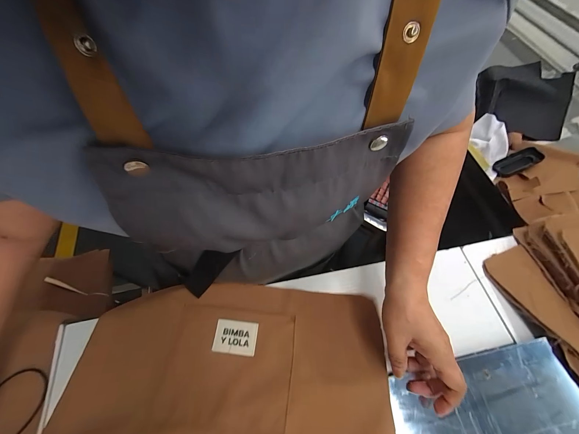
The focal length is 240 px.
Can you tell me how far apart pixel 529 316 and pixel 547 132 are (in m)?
0.64

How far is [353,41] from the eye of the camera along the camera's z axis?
0.515 feet

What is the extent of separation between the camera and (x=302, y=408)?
0.29 metres

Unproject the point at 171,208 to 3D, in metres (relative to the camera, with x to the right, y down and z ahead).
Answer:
(-0.088, -0.007, 0.183)

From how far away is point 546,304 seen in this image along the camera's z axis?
352 mm

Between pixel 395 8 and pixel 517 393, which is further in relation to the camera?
pixel 517 393

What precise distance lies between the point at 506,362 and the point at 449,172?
0.26m

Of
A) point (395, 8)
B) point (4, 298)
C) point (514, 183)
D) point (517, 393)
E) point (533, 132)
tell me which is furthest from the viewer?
point (533, 132)

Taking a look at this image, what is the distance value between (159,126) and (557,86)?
1062 millimetres

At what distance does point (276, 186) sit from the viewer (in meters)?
0.18

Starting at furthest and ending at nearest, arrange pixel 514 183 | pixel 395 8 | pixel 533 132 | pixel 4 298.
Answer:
pixel 533 132 → pixel 514 183 → pixel 4 298 → pixel 395 8

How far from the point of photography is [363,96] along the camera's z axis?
0.17 meters

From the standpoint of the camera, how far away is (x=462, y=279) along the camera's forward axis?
399 mm

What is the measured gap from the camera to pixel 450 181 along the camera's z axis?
297 millimetres

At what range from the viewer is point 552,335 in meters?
0.33

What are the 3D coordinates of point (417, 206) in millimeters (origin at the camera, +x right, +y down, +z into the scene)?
(159, -13, 303)

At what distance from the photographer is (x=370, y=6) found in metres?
0.15

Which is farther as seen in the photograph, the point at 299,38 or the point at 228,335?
the point at 228,335

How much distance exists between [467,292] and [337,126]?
376 mm

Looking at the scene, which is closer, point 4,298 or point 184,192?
point 184,192

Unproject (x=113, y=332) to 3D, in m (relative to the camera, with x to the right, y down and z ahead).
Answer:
(-0.252, 0.166, 0.349)

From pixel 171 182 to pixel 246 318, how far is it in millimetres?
258

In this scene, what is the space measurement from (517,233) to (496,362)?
23.7 cm
